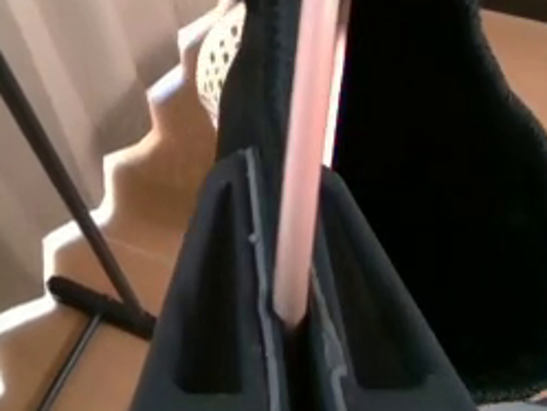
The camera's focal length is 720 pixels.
- the spot at (141, 25) distance from viewpoint: 1.3 m
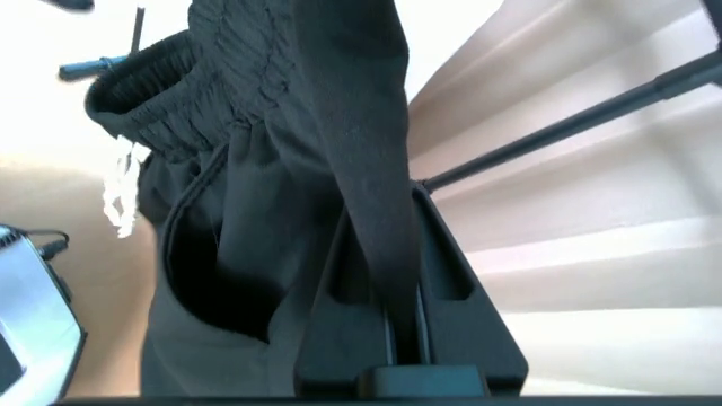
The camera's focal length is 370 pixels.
- the spot at (599, 247) distance from viewpoint: 0.6 m
